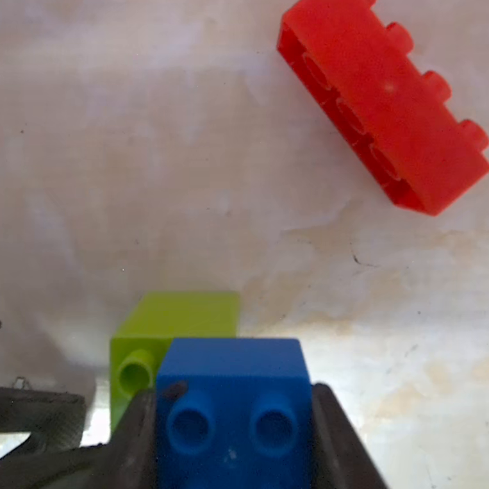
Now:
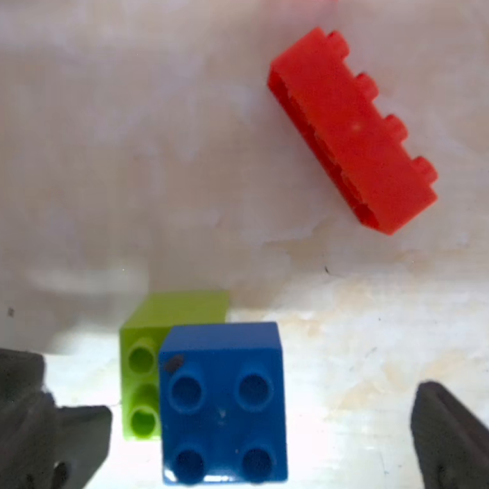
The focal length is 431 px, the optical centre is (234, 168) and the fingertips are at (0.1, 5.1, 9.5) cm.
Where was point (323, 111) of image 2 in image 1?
[348, 72]
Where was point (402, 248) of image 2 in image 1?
[443, 229]
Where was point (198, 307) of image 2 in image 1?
[204, 313]
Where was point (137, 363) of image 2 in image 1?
[129, 381]
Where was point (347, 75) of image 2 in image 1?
[376, 25]
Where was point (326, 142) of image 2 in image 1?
[351, 109]
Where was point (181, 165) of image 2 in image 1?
[181, 147]
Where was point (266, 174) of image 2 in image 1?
[281, 152]
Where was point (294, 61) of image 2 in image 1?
[311, 12]
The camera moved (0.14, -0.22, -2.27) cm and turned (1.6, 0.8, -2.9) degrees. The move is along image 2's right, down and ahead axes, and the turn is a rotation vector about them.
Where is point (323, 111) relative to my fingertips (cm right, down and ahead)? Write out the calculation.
Match in image 1: (348, 72)
Lens distortion: small
With the camera's turn undone = (348, 72) rotated by (-1.6, -0.8, 2.9) degrees = (345, 91)
Disparity in x = 345 - 323 = 22 px
Pixels from centre = 345 - 234 = 111 px
Depth = (focal length * move right - pixels from centre * move ahead) / disparity = (431 * 0.14 - 111 * (-2.27)) / 22 = (60.34 - (-251.97)) / 22 = 312.31 / 22 = 14.2 cm
Right of the camera: about 2.9 cm
Down from the camera: about -1.7 cm
Offset = (right, down, depth) - fingertips = (2.9, -1.7, 14.2) - (0.1, 5.1, 9.5) = (2.8, -6.8, 4.7) cm
Between the fingers? no
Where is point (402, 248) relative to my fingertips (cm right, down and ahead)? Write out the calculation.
Match in image 1: (443, 229)
Lens distortion: small
With the camera's turn undone = (443, 229) rotated by (-1.6, -0.8, 2.9) degrees = (433, 251)
Disparity in x = 433 - 402 = 31 px
Pixels from centre = 433 - 234 = 199 px
Depth = (focal length * move right - pixels from centre * move ahead) / disparity = (431 * 0.14 - 199 * (-2.27)) / 31 = (60.34 - (-451.73)) / 31 = 512.07 / 31 = 16.5 cm
Right of the camera: about 6.4 cm
Down from the camera: about 2.9 cm
Offset = (right, down, depth) - fingertips = (6.4, 2.9, 16.5) - (0.1, 5.1, 9.5) = (6.3, -2.2, 7.0) cm
Between the fingers? no
